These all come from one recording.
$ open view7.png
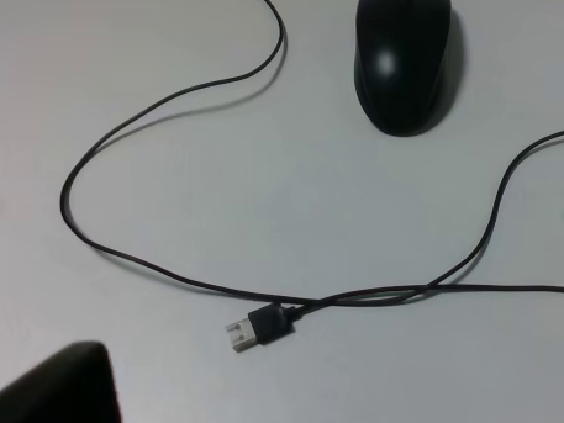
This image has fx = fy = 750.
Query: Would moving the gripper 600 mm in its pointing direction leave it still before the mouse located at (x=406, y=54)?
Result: No.
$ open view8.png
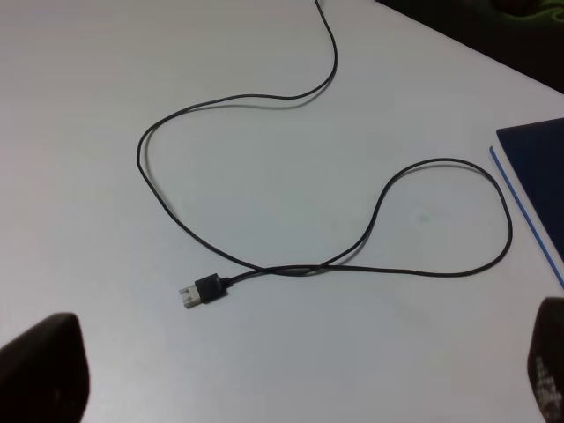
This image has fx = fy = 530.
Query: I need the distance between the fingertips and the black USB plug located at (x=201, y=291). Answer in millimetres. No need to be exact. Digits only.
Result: 241
